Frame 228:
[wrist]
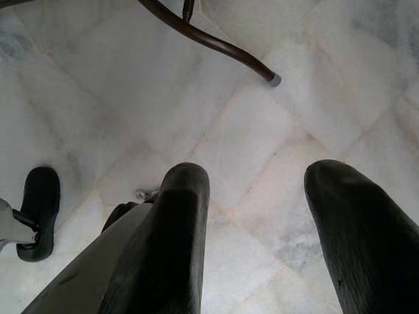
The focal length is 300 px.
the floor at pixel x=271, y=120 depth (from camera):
63.4 centimeters.
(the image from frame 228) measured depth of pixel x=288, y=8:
63.7 centimeters.
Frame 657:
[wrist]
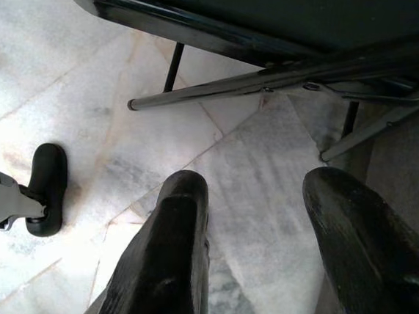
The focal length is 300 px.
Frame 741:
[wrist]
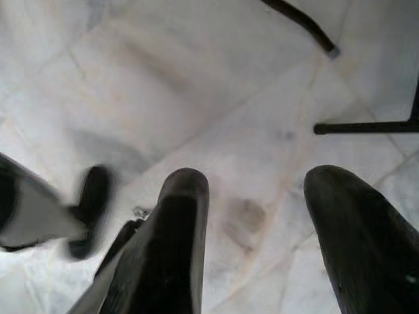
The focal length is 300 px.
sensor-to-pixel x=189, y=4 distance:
62.6 centimeters.
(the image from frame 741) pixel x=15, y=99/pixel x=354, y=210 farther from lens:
Pixel x=15, y=99.
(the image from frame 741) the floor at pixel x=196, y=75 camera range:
62.5 centimeters.
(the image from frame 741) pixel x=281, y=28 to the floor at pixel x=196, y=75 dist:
20.3 centimeters.
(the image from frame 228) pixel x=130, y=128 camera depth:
62.2 centimeters.
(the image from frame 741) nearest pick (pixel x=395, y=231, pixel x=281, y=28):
Pixel x=395, y=231.
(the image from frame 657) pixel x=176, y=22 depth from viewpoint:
23.6 centimeters.
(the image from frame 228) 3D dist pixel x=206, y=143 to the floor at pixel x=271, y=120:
14.6 centimeters.
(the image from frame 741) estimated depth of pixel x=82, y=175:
62.5 centimeters.
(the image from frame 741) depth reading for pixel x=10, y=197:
30.1 centimeters.
